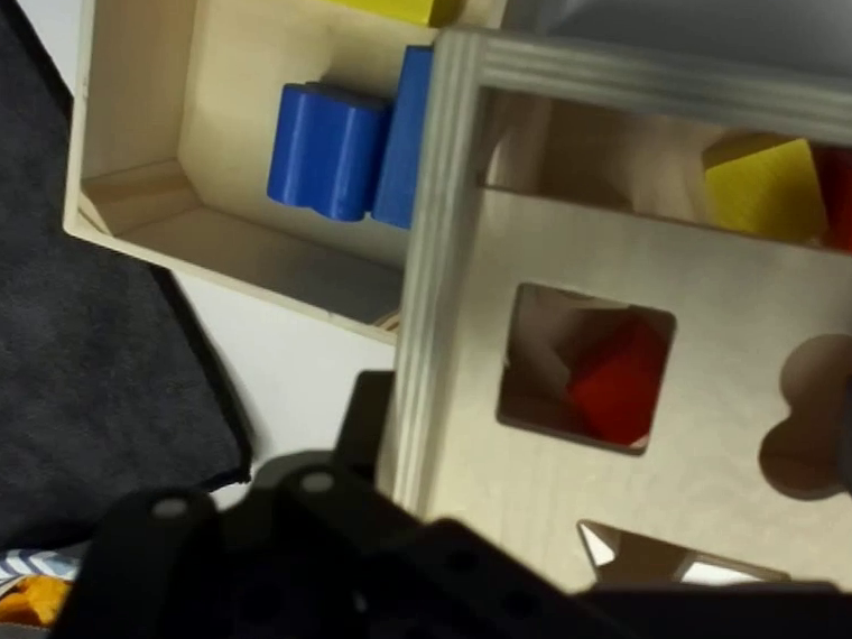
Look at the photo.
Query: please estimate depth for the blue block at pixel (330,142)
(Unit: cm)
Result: 28.4 cm
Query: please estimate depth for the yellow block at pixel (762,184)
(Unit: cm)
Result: 24.8 cm
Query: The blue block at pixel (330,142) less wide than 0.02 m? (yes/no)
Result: no
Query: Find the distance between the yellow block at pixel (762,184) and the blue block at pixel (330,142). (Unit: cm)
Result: 14.2 cm
